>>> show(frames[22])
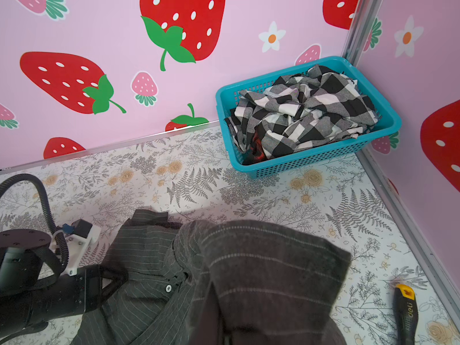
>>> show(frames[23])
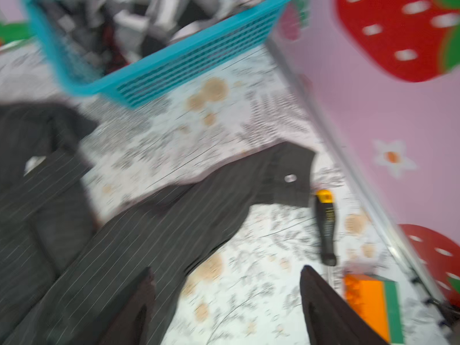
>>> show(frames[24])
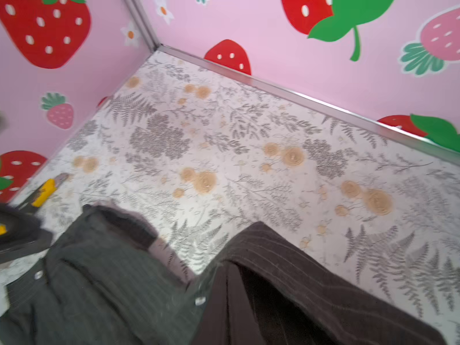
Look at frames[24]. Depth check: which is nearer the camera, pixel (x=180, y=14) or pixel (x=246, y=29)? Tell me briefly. Should be pixel (x=246, y=29).
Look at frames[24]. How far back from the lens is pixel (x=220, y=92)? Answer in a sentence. It's roughly 0.461m from the lens.
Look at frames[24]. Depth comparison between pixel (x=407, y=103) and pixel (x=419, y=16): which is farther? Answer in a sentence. I think pixel (x=407, y=103).
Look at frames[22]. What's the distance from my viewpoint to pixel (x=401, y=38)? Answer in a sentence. The camera is 0.381m from pixel (x=401, y=38).
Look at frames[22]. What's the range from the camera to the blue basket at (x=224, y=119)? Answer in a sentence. It's about 0.461m away.
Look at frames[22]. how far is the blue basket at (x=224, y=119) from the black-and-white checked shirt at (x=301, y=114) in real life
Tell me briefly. roughly 0.176m
